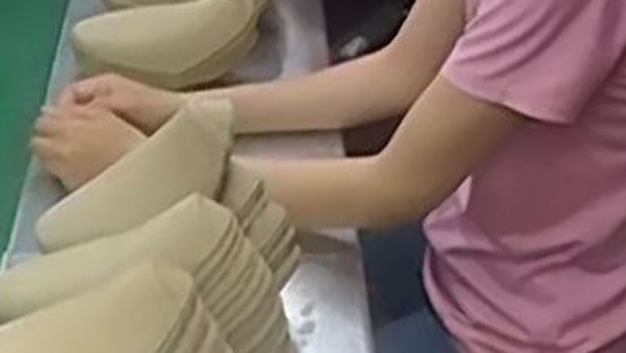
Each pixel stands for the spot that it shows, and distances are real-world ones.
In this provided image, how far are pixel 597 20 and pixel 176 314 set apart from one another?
39.2 centimetres

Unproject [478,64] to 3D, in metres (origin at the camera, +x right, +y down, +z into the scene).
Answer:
(0.127, -0.086, 0.906)

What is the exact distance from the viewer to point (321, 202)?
102.2 centimetres

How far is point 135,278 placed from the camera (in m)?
0.682

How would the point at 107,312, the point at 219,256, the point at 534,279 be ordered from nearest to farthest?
the point at 107,312, the point at 219,256, the point at 534,279

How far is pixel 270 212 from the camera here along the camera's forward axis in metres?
0.906

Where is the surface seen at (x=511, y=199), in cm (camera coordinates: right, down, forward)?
(17.3, 2.0, 102.5)

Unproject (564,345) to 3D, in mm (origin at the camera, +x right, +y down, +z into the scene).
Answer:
(228, 153, 1055)

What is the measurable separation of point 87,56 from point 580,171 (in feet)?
1.780

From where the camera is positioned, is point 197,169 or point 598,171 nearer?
point 197,169

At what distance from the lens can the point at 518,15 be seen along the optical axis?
2.869ft

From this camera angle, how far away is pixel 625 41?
34.58 inches

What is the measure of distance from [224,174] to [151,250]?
111 millimetres

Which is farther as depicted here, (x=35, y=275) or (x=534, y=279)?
(x=534, y=279)

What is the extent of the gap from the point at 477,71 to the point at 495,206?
174 mm

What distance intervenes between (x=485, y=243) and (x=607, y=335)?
13.8 cm

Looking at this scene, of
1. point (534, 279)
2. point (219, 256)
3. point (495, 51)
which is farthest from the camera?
point (534, 279)

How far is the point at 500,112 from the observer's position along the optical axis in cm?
91.9

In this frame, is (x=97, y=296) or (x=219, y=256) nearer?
(x=97, y=296)

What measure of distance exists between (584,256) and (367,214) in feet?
0.643

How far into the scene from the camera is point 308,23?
1446mm

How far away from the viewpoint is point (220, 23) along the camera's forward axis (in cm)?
123.9

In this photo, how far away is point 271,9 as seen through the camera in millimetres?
1393
